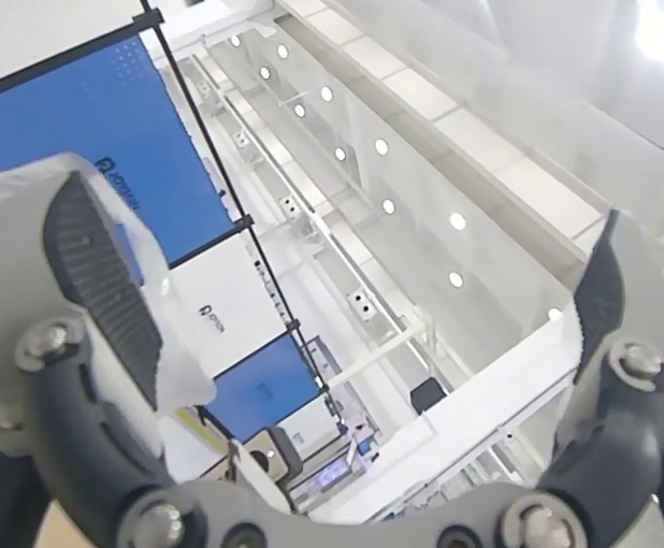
farther of the spot at (271, 374) and the spot at (564, 471): spot at (271, 374)
depth at the spot at (528, 436) (meters): 6.87
shallower of the spot at (215, 342) and the spot at (399, 220): spot at (215, 342)
point-to-point distance the spot at (215, 342)–the spot at (564, 471) (meters): 4.08
the spot at (22, 400) depth estimate (meters): 0.07
depth at the spot at (202, 137) (meters): 2.72
